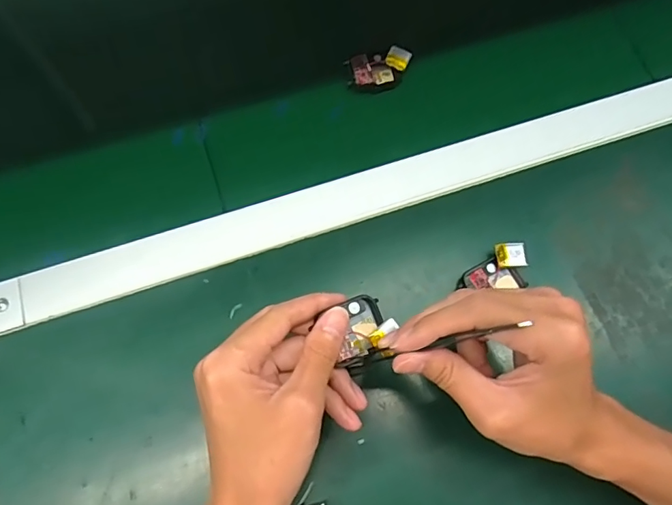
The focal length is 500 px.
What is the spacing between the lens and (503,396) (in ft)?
0.87

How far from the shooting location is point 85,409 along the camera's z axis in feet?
1.15

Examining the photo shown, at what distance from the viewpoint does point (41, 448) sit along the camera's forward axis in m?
0.34

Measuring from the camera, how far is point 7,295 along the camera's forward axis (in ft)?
1.22

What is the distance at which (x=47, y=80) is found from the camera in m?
0.71

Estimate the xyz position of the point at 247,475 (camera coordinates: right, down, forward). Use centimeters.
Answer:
(-4.6, 11.5, 25.6)

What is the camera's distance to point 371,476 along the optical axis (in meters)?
0.34

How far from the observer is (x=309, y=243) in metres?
0.39

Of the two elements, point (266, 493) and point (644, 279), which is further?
point (644, 279)

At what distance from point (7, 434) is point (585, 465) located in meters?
0.38

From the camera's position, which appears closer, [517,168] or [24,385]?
[24,385]

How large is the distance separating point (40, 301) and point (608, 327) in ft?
1.42

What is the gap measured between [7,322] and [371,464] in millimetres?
285

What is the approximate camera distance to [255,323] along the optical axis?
11.19 inches

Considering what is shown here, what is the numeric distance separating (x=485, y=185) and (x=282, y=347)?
222mm

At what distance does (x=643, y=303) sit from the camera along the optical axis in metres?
0.39

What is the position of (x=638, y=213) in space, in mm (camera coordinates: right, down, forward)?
(252, -33, 413)

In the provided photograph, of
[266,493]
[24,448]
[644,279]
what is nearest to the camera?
[266,493]

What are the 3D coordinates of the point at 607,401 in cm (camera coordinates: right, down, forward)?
(16.3, 8.9, 29.7)

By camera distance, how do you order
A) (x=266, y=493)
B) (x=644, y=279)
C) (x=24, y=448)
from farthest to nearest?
(x=644, y=279)
(x=24, y=448)
(x=266, y=493)

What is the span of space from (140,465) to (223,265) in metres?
0.15

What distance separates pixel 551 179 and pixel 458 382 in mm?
223
